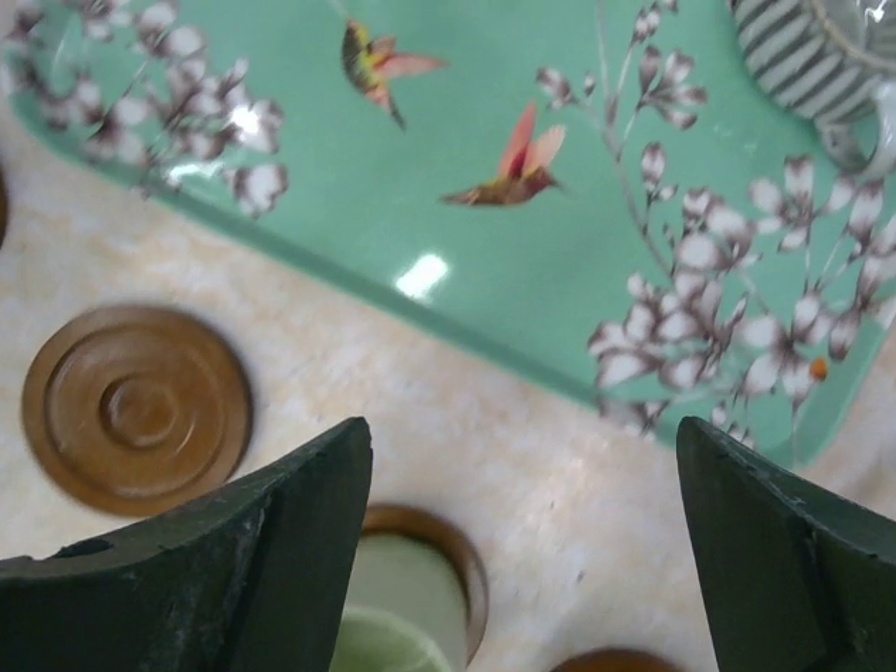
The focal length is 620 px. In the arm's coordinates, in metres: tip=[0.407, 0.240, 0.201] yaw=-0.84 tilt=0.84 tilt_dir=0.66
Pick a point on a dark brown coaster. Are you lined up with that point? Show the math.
Dark brown coaster: at (136, 396)
Spot straight below the gripper: (503, 373)
Error right in the picture ≈ -0.186 m
Error up in the picture ≈ -0.012 m
Picture right, in the arm's axes = (cos(yaw), sin(yaw)) = (cos(-0.84), sin(-0.84)) = (0.667, -0.745)
Picture up, in the arm's axes = (-sin(yaw), cos(yaw)) = (0.745, 0.667)
Move = error right · picture right + error up · picture up = -0.186 · (0.667, -0.745) + (-0.012) · (0.745, 0.667) = (-0.133, 0.131) m
Target = tip + move = (0.407, 0.240) + (-0.133, 0.131) = (0.274, 0.371) m
Distance to move = √((-0.133)² + 0.131²) = 0.187 m
Lined up (within 0.02 m)? 0.187 ≥ 0.02, so no
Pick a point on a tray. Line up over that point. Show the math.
Tray: at (516, 163)
Spot straight below the gripper: (503, 373)
Error right in the picture ≈ 0.006 m
Error up in the picture ≈ 0.109 m
Picture right, in the arm's axes = (cos(yaw), sin(yaw)) = (cos(-0.84), sin(-0.84)) = (0.667, -0.745)
Picture up, in the arm's axes = (-sin(yaw), cos(yaw)) = (0.745, 0.667)
Move = error right · picture right + error up · picture up = 0.006 · (0.667, -0.745) + 0.109 · (0.745, 0.667) = (0.085, 0.068) m
Target = tip + move = (0.407, 0.240) + (0.085, 0.068) = (0.492, 0.308) m
Distance to move = √(0.085² + 0.068²) = 0.109 m
Already lined up (within 0.02 m)? 0.109 ≥ 0.02, so no
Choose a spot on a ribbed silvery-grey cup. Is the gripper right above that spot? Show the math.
Ribbed silvery-grey cup: at (842, 56)
Spot straight below the gripper: (503, 373)
Error right in the picture ≈ 0.136 m
Error up in the picture ≈ 0.136 m
Picture right, in the arm's axes = (cos(yaw), sin(yaw)) = (cos(-0.84), sin(-0.84)) = (0.667, -0.745)
Picture up, in the arm's axes = (-sin(yaw), cos(yaw)) = (0.745, 0.667)
Move = error right · picture right + error up · picture up = 0.136 · (0.667, -0.745) + 0.136 · (0.745, 0.667) = (0.192, -0.011) m
Target = tip + move = (0.407, 0.240) + (0.192, -0.011) = (0.599, 0.229) m
Distance to move = √(0.192² + (-0.011)²) = 0.192 m
Lined up (within 0.02 m)? 0.192 ≥ 0.02, so no
